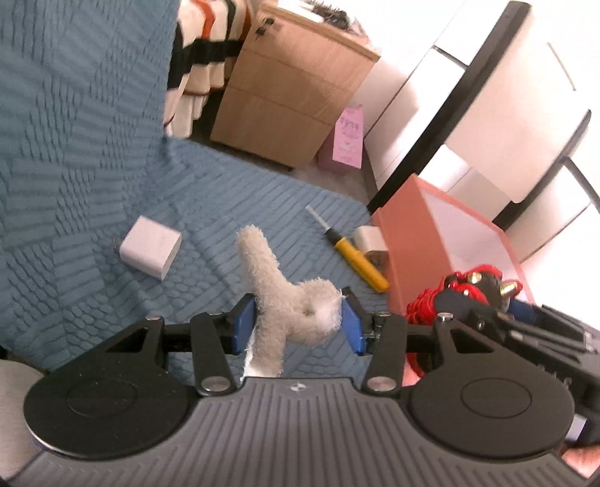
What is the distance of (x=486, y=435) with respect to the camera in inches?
1.43

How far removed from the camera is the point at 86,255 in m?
0.219

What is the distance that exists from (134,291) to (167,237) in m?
0.065

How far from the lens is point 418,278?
1.100ft

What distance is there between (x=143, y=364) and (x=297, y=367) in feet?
0.766

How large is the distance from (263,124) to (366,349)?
96.6cm

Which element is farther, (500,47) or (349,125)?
(349,125)

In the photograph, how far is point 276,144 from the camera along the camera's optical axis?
3.339 feet

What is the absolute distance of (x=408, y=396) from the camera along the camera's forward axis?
0.056 metres

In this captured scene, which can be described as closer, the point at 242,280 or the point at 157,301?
the point at 157,301

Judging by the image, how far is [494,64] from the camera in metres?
0.281

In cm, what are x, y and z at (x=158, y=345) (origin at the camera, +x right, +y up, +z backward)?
(-4.4, -3.5, -7.5)

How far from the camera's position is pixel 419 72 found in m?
1.082

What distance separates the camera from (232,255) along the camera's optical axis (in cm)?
32.2

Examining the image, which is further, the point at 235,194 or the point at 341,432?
the point at 235,194

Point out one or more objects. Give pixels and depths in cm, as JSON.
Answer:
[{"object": "cream plush toy", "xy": [289, 300], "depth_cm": 14.2}, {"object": "pink box", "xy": [416, 232], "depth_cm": 36.5}, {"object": "pink paper bag", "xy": [349, 139], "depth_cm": 120.6}, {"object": "blue quilted cover", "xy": [94, 187], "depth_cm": 22.9}, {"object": "smaller white plug adapter", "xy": [369, 240], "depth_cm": 39.6}]

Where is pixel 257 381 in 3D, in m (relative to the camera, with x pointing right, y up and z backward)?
(-0.010, -0.036, -0.062)

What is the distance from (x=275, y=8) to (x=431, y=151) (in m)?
0.637
